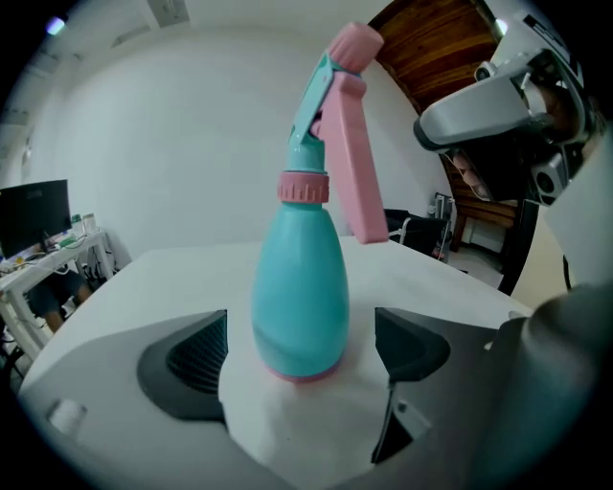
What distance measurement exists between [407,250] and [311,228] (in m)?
0.44

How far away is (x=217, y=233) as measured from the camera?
0.99 metres

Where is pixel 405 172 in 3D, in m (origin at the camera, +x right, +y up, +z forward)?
(1.127, 0.797, 1.356)

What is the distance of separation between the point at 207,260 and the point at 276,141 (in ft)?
3.21

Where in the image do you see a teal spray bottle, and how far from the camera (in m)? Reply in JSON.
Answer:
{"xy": [301, 307], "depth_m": 0.068}

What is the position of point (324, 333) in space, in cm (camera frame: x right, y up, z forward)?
(1.0, -5.1, 7.2)

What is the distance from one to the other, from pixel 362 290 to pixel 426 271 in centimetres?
18.9

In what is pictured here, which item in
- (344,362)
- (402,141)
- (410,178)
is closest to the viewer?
(344,362)

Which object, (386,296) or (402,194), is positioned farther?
(402,194)

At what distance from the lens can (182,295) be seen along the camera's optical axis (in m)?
0.18

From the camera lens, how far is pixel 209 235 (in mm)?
975

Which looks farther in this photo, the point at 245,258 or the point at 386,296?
the point at 245,258

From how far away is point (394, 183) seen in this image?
52.83 inches

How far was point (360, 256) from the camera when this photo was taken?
0.34m

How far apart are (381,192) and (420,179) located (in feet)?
2.48

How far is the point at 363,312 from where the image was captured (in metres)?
0.17

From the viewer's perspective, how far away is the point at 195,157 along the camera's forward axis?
2.489 ft

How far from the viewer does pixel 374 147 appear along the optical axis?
1149 mm
